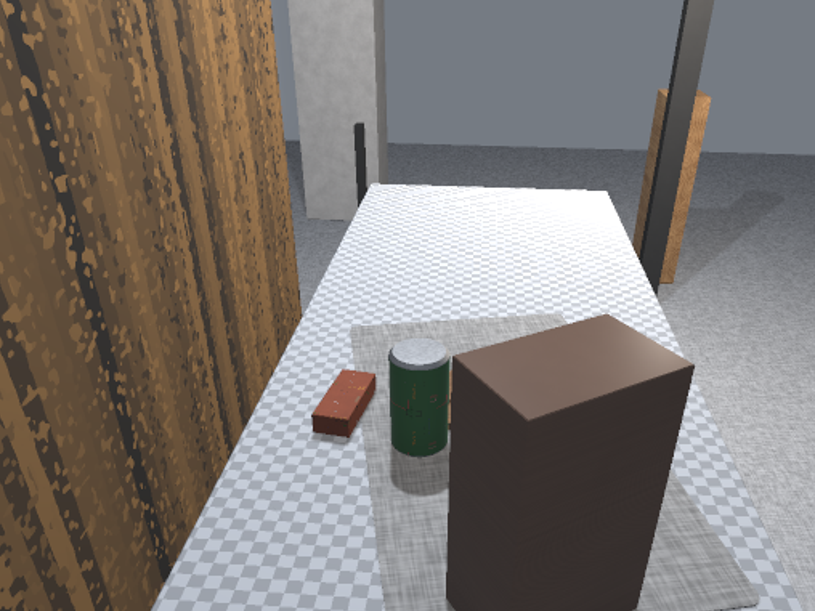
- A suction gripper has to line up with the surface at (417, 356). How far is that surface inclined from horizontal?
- 1°
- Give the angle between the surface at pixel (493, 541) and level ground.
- 90°
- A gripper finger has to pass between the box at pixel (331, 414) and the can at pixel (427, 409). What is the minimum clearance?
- 4.9 centimetres
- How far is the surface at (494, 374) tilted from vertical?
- 90°
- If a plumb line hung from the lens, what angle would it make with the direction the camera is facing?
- 64°
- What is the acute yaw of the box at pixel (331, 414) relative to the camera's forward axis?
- 15°
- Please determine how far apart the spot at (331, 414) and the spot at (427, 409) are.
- 12.9 centimetres
